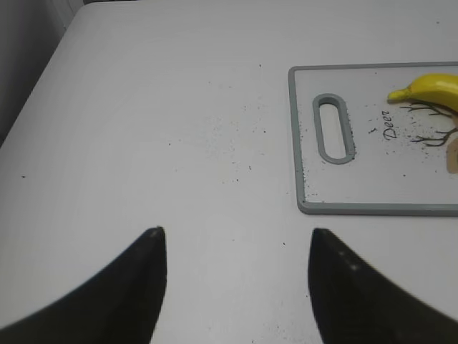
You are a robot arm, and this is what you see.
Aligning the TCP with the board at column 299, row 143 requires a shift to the right.
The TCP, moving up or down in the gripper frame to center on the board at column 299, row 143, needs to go 5.5 centimeters down.
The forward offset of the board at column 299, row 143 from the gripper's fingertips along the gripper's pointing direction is 30.1 centimeters.
